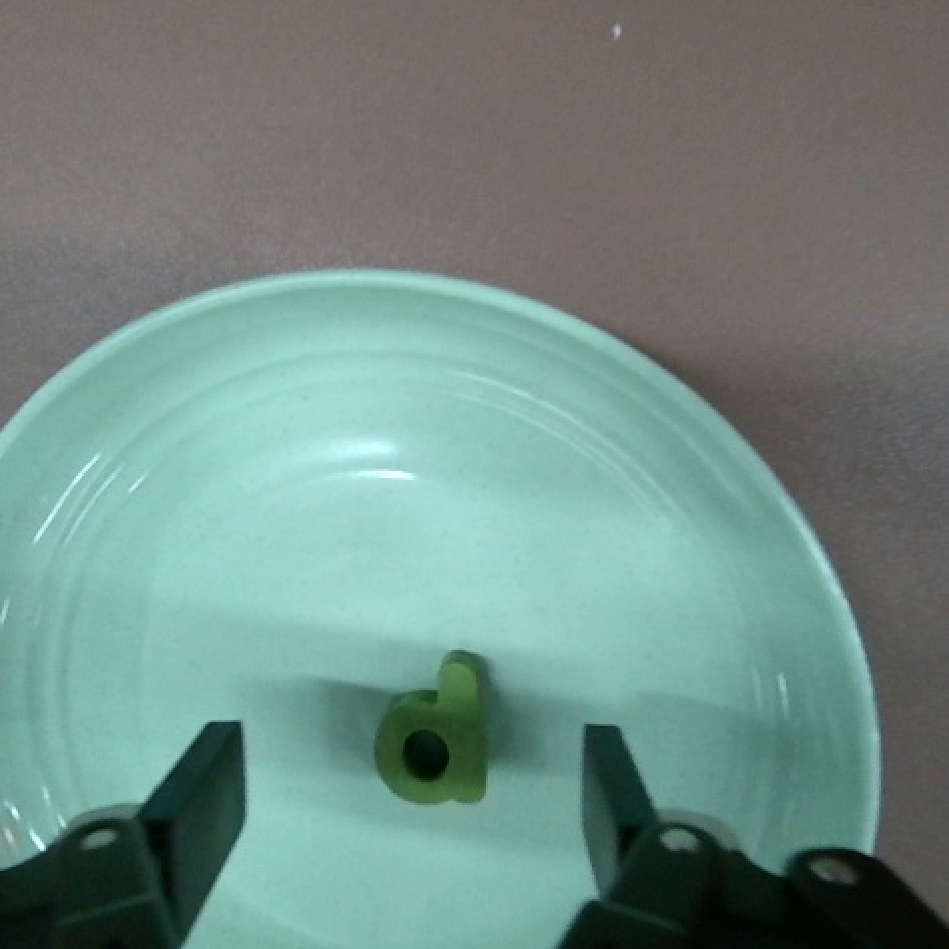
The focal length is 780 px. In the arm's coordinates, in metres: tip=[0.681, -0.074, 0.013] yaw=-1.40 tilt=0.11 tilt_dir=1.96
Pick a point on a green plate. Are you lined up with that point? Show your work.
Green plate: at (213, 462)
Spot straight below the gripper: (415, 772)
Gap right in the image ≈ -0.044 m
Gap up in the image ≈ 0.068 m
Image right, in the arm's axes = (cos(yaw), sin(yaw)) = (cos(-1.40), sin(-1.40)) = (0.170, -0.985)
Image up, in the arm's axes = (-sin(yaw), cos(yaw)) = (0.985, 0.170)
Move = gap right * image right + gap up * image up = -0.044 * (0.170, -0.985) + 0.068 * (0.985, 0.170) = (0.059, 0.055) m
Goal = tip + move = (0.681, -0.074) + (0.059, 0.055) = (0.740, -0.019) m
Length of the move = sqrt(0.059^2 + 0.055^2) = 0.081 m
Lined up (within 0.02 m)? 0.081 >= 0.02, so no
